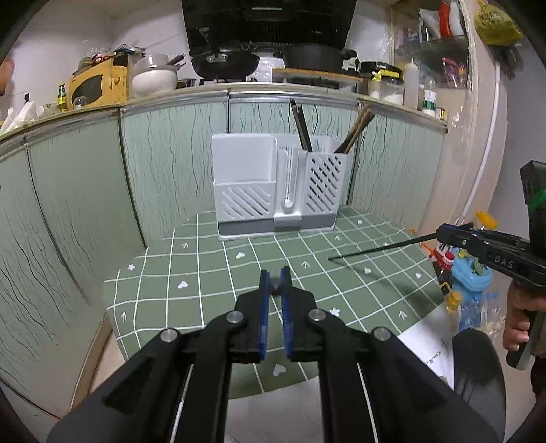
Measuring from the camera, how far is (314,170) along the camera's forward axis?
0.35 metres

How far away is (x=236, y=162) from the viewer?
0.34 m

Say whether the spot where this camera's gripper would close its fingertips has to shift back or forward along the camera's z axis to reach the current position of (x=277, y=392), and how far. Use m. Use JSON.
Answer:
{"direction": "forward", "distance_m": 0.033}

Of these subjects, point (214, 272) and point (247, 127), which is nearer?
point (214, 272)

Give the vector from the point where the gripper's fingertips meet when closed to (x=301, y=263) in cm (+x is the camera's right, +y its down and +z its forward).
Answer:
(4.7, 2.7, 20.9)

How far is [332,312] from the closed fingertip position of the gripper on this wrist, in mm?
170

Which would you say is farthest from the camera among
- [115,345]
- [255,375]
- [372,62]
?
[372,62]

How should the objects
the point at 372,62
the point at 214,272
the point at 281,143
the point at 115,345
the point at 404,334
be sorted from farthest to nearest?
the point at 372,62
the point at 115,345
the point at 281,143
the point at 214,272
the point at 404,334

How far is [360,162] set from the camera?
68.9 cm

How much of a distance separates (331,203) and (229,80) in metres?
0.86

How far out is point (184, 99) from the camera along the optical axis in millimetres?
574

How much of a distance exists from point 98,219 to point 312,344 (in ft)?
2.61

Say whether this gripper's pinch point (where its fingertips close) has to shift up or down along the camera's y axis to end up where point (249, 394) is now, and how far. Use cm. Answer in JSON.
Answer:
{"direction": "down", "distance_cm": 13.5}

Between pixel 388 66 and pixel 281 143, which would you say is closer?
pixel 281 143

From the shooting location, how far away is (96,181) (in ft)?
1.70

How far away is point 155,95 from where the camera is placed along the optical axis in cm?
55.2

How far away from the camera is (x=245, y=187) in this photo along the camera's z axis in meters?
0.34

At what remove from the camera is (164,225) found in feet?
2.72

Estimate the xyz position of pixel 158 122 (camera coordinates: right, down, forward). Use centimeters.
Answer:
(-41.2, -37.1, 60.6)

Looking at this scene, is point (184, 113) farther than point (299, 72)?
No

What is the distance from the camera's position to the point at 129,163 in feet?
2.21

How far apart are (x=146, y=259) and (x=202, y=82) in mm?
903

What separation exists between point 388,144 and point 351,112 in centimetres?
18.5

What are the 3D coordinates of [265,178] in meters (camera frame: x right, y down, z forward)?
(-0.013, -0.082, 0.356)

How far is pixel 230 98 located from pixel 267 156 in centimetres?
41.5

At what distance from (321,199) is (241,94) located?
467 mm

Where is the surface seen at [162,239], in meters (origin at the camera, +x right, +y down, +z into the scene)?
(-0.214, 0.026, 0.366)
